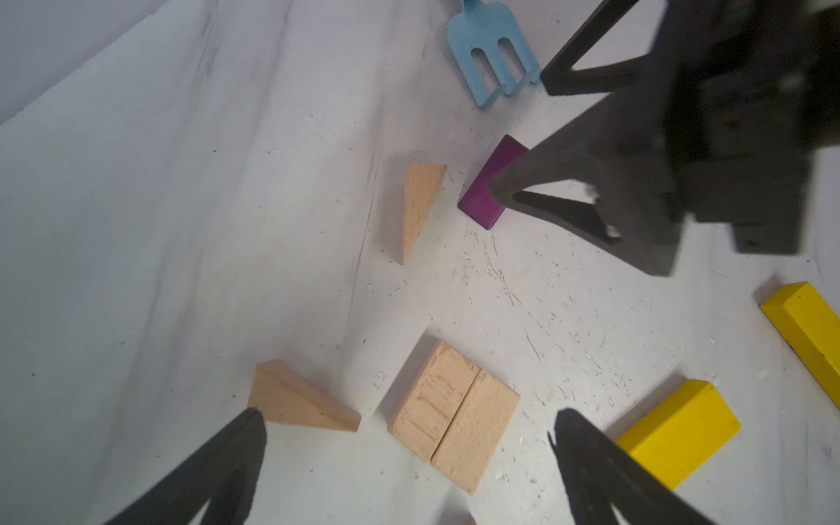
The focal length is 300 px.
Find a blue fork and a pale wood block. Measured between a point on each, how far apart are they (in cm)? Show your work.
Blue fork: at (485, 24), depth ≈ 24.7 cm
Pale wood block: at (462, 458), depth ≈ 17.1 cm
Difference across the image ≈ 29.3 cm
Depth difference = 24.7 - 17.1 = 7.6 cm
Distance = √(difference across the image² + depth difference²) = √(29.3² + 7.6²) = 30.3 cm
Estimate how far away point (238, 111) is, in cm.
22.5
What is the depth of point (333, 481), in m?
0.18
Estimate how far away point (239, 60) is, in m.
0.23
